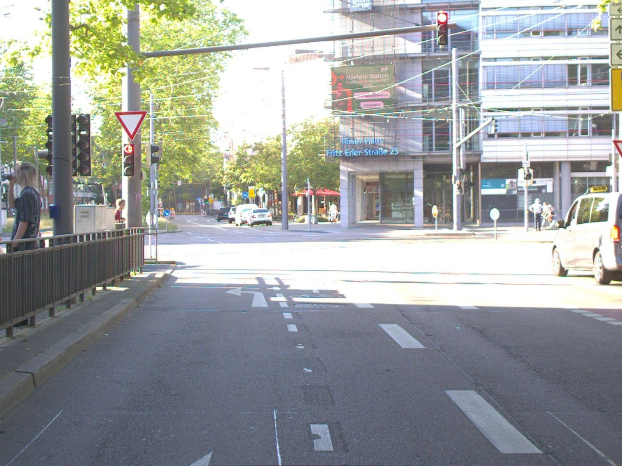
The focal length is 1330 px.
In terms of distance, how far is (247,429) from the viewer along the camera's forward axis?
9170 millimetres

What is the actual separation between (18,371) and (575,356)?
594 centimetres

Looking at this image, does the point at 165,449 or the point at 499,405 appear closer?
the point at 165,449

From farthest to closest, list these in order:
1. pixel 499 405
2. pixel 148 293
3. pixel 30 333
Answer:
pixel 148 293
pixel 30 333
pixel 499 405

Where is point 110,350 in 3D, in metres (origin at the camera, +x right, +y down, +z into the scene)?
(-2.11, 1.22, 13.99)

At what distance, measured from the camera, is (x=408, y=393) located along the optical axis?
1091 centimetres

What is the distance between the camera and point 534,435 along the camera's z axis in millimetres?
8977

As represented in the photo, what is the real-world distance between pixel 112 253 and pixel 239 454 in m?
13.5

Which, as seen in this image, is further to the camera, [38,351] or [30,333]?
[30,333]

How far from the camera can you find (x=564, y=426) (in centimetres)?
942

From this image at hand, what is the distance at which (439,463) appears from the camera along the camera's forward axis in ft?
26.2

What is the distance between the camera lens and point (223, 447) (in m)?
8.48

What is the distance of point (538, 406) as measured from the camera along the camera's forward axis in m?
10.3

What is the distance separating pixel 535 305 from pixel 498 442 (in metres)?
12.2

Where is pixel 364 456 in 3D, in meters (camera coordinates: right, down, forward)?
(0.33, 1.37, 8.22)

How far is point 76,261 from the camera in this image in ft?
57.4

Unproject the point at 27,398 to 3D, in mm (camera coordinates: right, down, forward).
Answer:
(-2156, 1252, 10119)

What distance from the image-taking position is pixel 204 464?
7.99 meters

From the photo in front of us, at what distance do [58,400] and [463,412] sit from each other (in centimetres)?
314

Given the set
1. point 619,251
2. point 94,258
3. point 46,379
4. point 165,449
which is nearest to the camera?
point 165,449

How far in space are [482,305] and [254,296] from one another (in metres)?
3.86

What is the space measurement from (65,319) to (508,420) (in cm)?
795

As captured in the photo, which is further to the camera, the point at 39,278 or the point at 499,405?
the point at 39,278
